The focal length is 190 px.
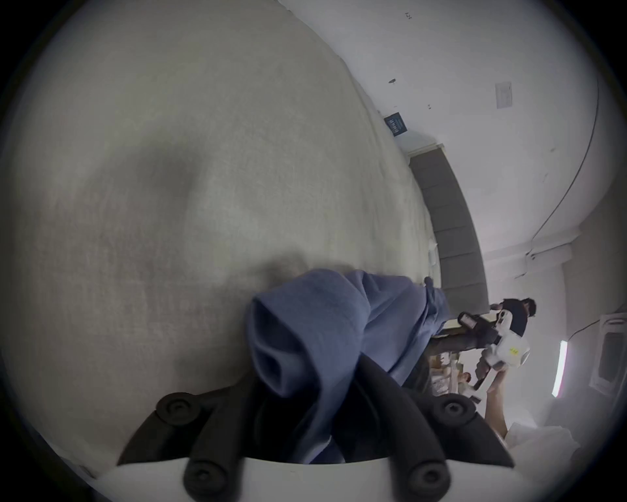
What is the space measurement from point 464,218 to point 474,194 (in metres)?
1.246

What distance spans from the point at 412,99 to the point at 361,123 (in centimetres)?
98.6

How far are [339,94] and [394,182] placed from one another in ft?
0.777

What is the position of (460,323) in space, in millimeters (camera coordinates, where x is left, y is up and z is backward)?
(-342, -168, -325)

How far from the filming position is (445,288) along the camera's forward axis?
800mm

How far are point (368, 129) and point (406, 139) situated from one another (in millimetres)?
1091

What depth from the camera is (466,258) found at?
0.768m

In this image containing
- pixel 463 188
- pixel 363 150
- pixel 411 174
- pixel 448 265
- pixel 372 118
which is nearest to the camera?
pixel 363 150

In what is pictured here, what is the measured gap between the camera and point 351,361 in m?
0.074

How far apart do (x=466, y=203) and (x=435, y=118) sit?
61.6 cm

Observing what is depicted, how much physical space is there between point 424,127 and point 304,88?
51.72 inches

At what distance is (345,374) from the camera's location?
0.228ft

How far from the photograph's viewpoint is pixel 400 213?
0.375 meters

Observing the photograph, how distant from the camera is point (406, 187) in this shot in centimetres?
56.6

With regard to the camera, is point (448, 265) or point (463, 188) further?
point (463, 188)

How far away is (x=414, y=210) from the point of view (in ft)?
1.989

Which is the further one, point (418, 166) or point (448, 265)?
point (418, 166)

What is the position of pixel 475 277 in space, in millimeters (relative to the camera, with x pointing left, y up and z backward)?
(-832, -134, -713)

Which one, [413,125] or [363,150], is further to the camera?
[413,125]

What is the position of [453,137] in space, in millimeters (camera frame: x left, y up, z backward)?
(-1052, 856, -963)

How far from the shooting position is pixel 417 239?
0.524 metres

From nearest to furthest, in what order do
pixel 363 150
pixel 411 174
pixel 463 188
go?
pixel 363 150 → pixel 411 174 → pixel 463 188

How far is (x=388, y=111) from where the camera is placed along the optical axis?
889 mm
